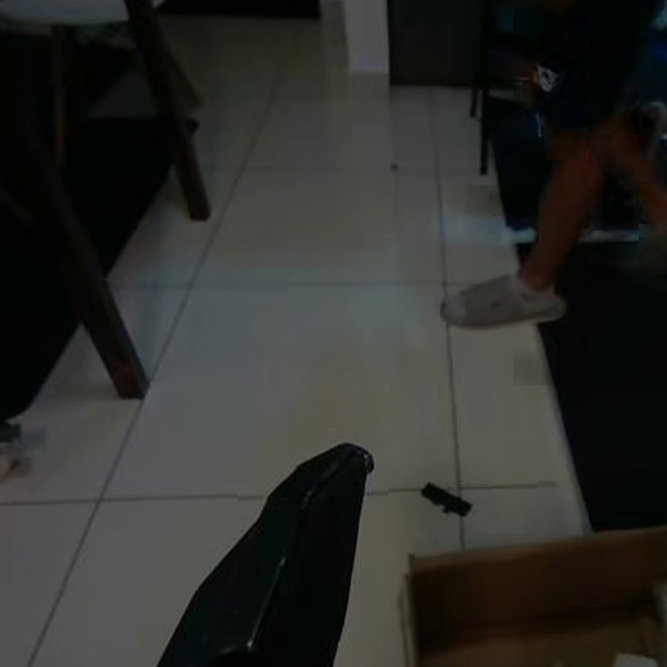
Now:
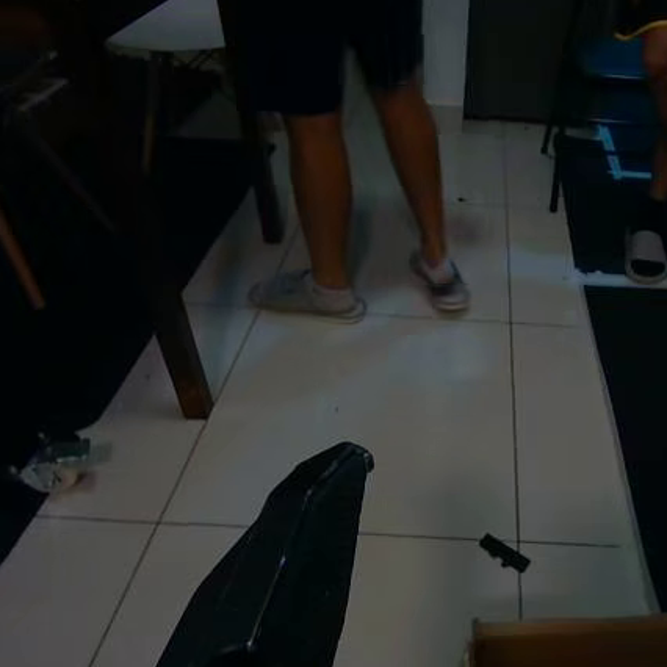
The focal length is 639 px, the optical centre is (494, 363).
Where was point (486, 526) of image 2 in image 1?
[427, 477]
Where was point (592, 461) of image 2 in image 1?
[528, 408]
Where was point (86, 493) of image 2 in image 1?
[22, 479]
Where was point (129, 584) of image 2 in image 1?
[74, 561]
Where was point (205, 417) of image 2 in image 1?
[141, 395]
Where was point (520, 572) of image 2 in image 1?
[462, 516]
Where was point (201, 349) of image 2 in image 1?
[132, 330]
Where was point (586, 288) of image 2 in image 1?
[518, 246]
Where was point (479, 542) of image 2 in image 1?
[421, 491]
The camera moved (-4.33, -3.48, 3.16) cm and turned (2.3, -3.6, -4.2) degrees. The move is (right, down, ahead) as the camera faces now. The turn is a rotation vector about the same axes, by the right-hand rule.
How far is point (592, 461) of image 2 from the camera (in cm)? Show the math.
In image 1: (528, 408)
Lens distortion: small
Corrected for the turn = (528, 408) rotated by (-2.3, 3.6, 4.2) degrees = (564, 438)
Disparity in x = 564 - 592 = -28 px
Pixels from centre = 564 - 494 = 70 px
Depth = (focal length * move right - pixels from centre * move ahead) / disparity = (639 * (-4.33) - 70 * 3.16) / (-28) = (-2766.87 - 221.2) / (-28) = -2988.07 / (-28) = 106.7 cm
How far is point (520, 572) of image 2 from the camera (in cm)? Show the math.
In image 1: (462, 516)
Lens distortion: small
Corrected for the turn = (462, 516) rotated by (-2.3, 3.6, 4.2) degrees = (490, 542)
Disparity in x = 490 - 520 = -30 px
Pixels from centre = 490 - 494 = -4 px
Depth = (focal length * move right - pixels from centre * move ahead) / disparity = (639 * (-4.33) - (-4) * 3.16) / (-30) = (-2766.87 - (-12.64)) / (-30) = -2754.23 / (-30) = 91.8 cm
